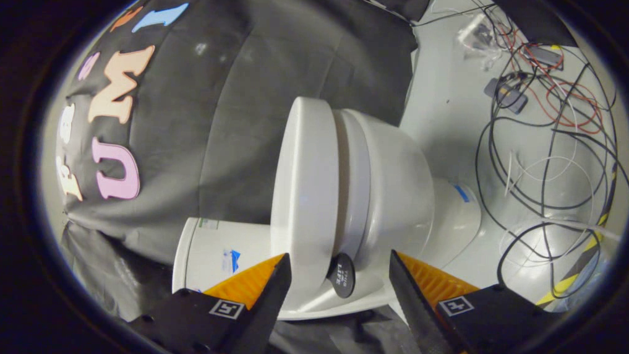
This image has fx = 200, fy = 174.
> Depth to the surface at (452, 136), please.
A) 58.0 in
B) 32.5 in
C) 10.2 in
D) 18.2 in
D)
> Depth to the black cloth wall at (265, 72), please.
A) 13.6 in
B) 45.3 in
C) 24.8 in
C)
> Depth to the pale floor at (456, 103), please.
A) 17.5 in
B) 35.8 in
A)
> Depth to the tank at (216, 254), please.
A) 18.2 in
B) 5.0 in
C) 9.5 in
A)
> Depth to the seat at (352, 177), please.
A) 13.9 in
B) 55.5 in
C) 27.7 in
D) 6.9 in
D)
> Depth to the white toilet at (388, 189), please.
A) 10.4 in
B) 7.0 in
B)
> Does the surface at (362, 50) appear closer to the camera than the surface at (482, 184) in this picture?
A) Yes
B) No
B)
